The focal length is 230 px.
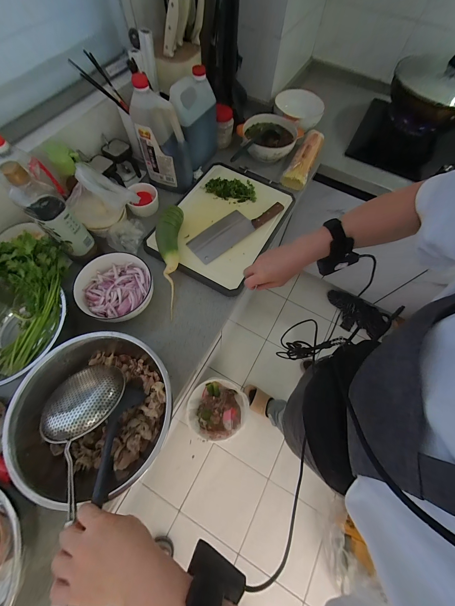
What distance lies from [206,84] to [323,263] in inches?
23.13

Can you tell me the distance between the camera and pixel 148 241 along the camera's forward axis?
63.5 cm

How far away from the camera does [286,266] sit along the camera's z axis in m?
0.44

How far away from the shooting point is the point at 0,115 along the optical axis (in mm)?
555

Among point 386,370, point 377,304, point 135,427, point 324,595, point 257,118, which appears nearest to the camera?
point 386,370

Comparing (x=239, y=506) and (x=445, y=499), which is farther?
(x=239, y=506)

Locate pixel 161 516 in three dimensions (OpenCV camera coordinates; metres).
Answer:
(-0.285, 0.928, 1.000)

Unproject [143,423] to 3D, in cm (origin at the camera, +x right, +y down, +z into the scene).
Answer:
(-16.4, 23.7, 45.0)

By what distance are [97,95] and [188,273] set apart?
48.6 centimetres

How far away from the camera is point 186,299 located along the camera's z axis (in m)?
0.60

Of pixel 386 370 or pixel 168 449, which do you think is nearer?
pixel 386 370

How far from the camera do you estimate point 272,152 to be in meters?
0.74

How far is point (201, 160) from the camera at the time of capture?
0.71m

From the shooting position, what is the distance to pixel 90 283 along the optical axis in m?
0.55

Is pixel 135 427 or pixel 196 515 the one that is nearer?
pixel 135 427

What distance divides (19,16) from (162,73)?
294 mm

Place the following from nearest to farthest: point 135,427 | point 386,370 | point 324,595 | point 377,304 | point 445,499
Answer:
point 445,499 < point 386,370 < point 135,427 < point 324,595 < point 377,304

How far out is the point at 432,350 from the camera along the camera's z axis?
0.21 metres

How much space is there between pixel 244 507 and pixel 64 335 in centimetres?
109.0

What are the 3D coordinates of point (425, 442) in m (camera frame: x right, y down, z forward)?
(0.165, 0.116, 0.191)

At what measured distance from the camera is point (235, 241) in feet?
2.13

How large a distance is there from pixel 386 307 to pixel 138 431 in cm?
137.3

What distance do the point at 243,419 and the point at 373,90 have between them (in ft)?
4.63
